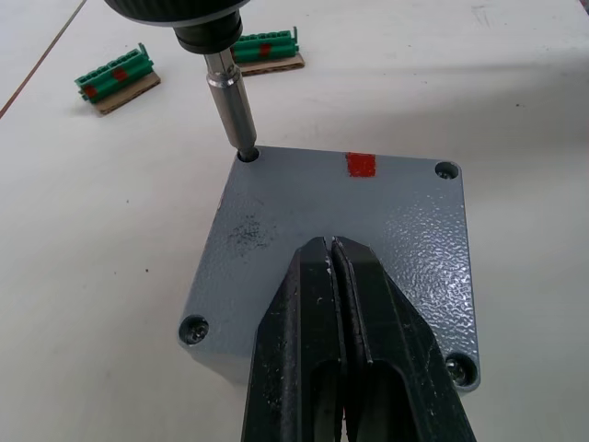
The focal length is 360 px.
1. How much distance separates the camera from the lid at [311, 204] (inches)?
4.5 inches
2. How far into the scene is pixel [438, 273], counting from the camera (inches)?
3.8 inches
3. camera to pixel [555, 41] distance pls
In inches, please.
9.7 inches
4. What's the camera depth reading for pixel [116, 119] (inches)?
8.7 inches
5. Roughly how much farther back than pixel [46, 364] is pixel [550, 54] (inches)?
3.8 inches
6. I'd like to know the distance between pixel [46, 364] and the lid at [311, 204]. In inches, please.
5.0 inches
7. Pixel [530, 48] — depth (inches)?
9.6 inches
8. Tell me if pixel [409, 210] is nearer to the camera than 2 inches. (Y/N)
N
